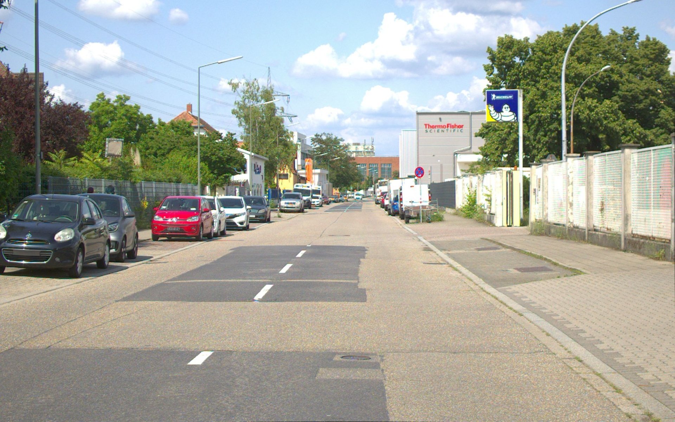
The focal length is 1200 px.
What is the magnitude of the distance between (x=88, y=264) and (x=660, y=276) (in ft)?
33.9

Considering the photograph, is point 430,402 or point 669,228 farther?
point 669,228

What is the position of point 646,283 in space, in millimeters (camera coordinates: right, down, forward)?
(4640, 1142, 17951)

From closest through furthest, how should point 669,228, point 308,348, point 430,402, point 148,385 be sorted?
1. point 430,402
2. point 148,385
3. point 308,348
4. point 669,228

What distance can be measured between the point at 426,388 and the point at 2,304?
8800mm

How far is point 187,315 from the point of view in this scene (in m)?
14.5

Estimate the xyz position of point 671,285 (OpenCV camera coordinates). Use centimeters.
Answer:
(490, 115, 1756)

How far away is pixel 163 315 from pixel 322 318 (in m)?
2.00

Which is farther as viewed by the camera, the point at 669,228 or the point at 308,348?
the point at 669,228

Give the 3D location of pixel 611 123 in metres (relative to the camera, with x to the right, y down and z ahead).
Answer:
(17.80, -5.30, 77.71)

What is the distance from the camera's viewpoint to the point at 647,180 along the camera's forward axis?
86.9 ft

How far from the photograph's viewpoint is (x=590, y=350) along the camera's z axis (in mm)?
11527

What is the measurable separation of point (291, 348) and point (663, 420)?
14.7ft

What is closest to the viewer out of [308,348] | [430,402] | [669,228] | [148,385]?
[430,402]

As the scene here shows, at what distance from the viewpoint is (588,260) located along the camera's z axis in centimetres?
2435

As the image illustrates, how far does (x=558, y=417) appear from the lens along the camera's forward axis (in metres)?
8.23

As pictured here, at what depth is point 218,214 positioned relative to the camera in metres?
40.4

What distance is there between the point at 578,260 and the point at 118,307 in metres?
11.9

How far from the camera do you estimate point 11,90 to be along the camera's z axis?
182 feet

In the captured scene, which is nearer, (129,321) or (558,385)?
(558,385)

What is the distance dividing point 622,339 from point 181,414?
5451mm

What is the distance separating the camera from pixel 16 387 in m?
9.37

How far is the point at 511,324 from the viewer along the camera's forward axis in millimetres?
13763
